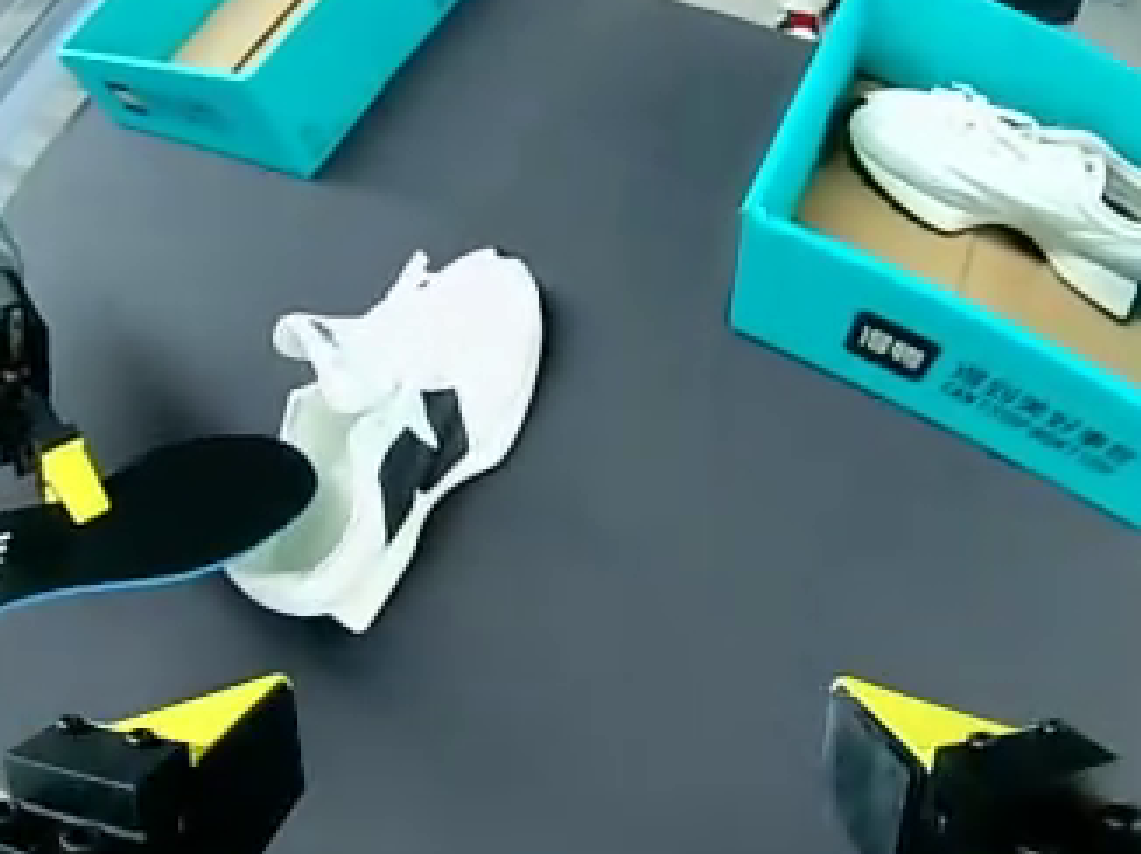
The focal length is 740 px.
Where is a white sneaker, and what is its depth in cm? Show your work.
Pixel: (421, 393)
Edges: (352, 626), (426, 256)
Apparent span = sqrt((426 - 352)**2 + (626 - 256)**2) = 377 px
Actual span ~ 25.5 cm
Distance from the camera = focal length * actual span / apparent span = 740 * 25.5 / 377 = 50.1 cm
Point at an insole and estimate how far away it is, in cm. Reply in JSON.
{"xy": [204, 498], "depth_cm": 36.8}
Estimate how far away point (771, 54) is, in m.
0.604
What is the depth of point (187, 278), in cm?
61.9
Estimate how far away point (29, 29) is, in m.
0.939
